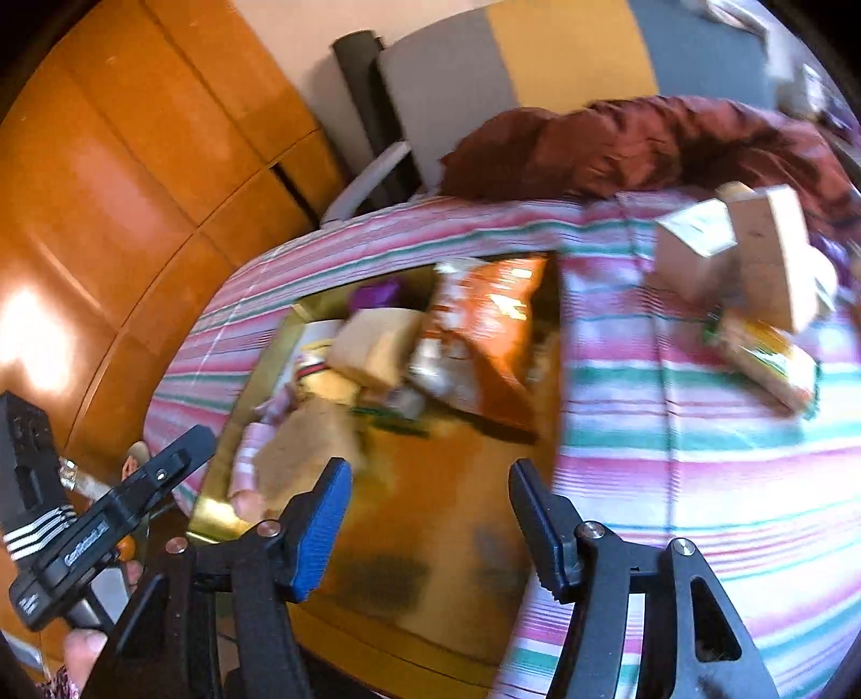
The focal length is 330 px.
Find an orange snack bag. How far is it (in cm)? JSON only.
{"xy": [471, 355], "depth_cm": 18.1}
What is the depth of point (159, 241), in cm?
65.3
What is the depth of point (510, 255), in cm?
21.9
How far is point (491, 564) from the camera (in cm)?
16.7
